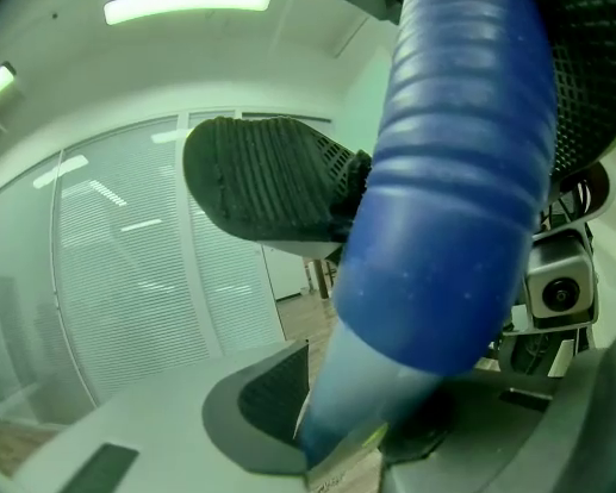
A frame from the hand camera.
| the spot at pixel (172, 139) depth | 115 centimeters |
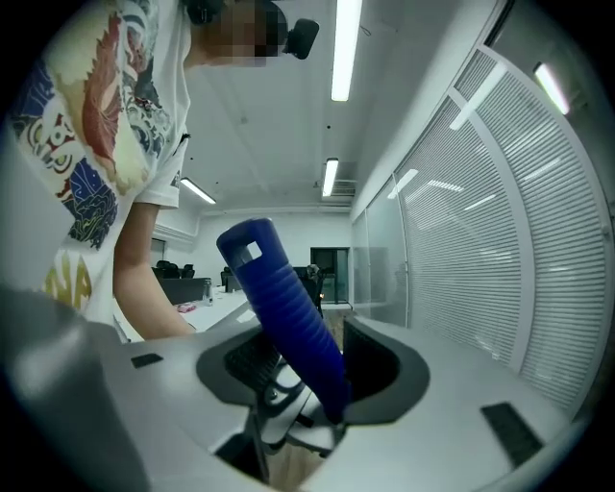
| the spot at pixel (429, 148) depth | 112 centimeters |
